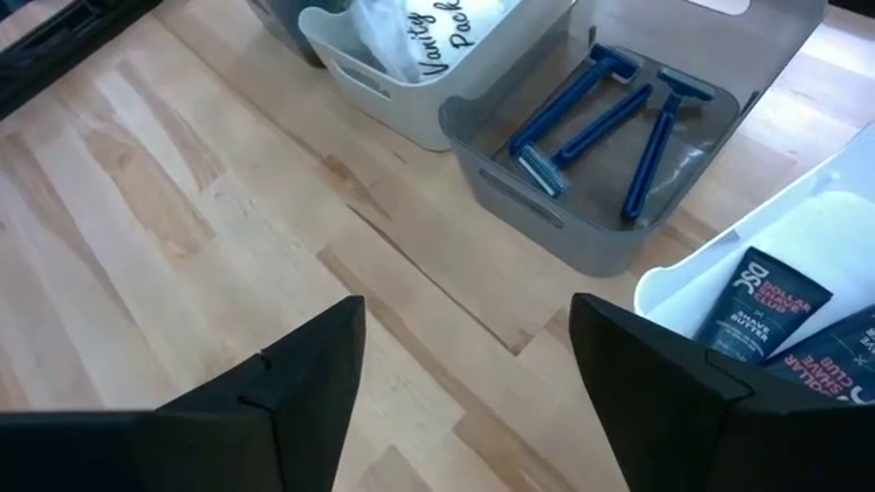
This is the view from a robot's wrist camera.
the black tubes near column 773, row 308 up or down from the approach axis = down
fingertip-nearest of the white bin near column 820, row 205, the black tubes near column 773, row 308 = black tubes
